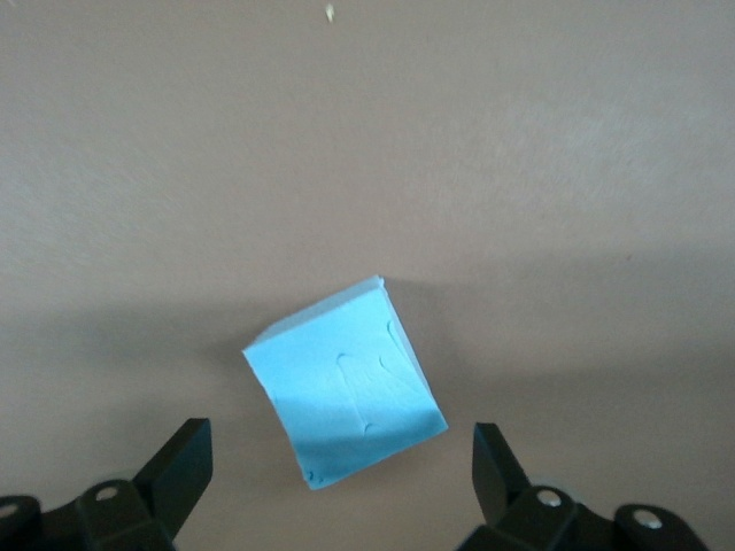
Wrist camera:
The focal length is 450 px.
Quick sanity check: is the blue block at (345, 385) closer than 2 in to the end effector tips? yes
